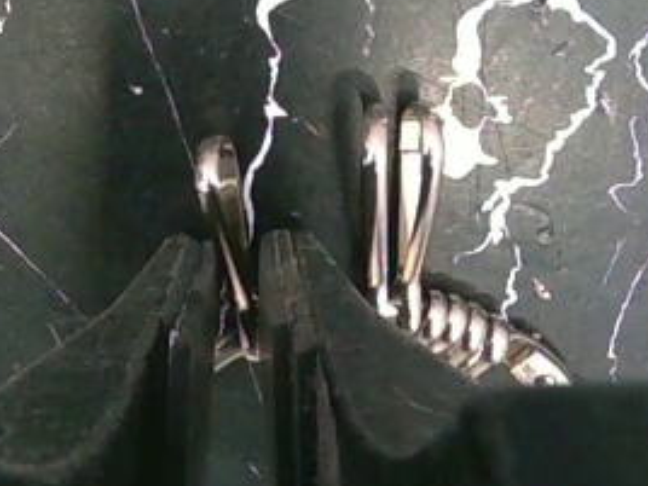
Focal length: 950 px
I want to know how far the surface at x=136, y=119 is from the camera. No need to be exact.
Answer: About 14 centimeters.
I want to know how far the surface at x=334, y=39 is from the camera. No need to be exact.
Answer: About 14 centimeters.
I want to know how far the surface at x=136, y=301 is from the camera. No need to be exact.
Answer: About 11 centimeters.
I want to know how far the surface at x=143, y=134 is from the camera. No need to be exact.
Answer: About 14 centimeters.
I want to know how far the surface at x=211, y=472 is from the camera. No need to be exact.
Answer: About 17 centimeters.
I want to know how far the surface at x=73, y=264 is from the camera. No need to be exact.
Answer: About 15 centimeters.
